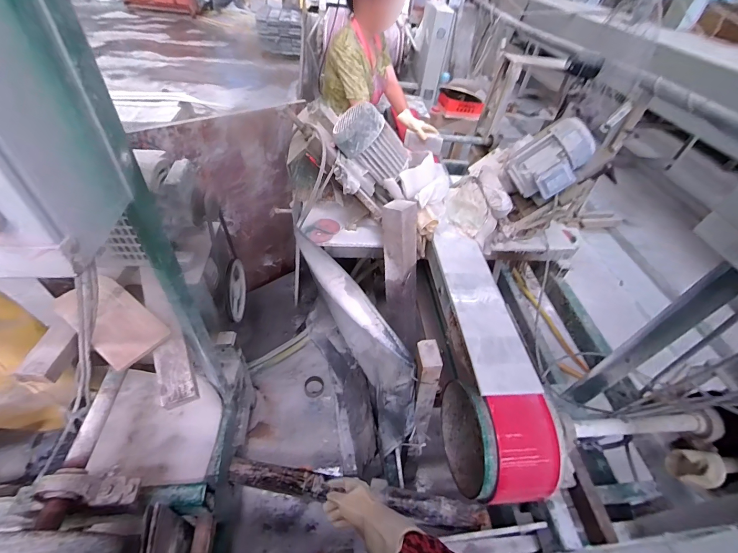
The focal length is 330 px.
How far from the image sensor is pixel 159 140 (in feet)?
3.284

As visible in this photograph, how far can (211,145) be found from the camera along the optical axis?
1.122m

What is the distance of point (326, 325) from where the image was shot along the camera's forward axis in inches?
61.69

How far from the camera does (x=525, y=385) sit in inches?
30.42

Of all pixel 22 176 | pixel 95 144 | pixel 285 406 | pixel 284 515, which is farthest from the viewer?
pixel 285 406

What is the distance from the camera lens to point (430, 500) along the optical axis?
2.988 feet

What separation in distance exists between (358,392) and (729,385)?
1.086 metres

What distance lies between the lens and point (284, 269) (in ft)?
6.199

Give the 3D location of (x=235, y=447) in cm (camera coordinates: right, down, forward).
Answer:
(-44.0, 56.5, 110.3)

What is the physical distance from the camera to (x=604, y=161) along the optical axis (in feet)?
3.504

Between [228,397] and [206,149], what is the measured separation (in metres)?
0.812

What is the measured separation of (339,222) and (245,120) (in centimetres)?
46.1

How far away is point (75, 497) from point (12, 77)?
2.424ft

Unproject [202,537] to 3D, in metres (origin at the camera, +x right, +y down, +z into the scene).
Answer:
(-0.412, 0.644, 0.823)

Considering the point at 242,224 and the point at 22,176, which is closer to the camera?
the point at 22,176

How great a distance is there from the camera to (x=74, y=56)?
1.218ft

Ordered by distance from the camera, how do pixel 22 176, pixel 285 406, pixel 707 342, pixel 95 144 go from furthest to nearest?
pixel 285 406, pixel 707 342, pixel 95 144, pixel 22 176

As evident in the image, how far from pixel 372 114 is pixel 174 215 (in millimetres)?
591

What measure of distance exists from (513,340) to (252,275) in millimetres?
1361

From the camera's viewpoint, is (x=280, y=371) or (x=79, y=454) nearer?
(x=79, y=454)

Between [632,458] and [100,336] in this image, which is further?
[632,458]

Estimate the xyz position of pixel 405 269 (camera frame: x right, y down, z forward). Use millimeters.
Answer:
(119, -22, 1103)

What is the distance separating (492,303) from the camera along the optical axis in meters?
0.926
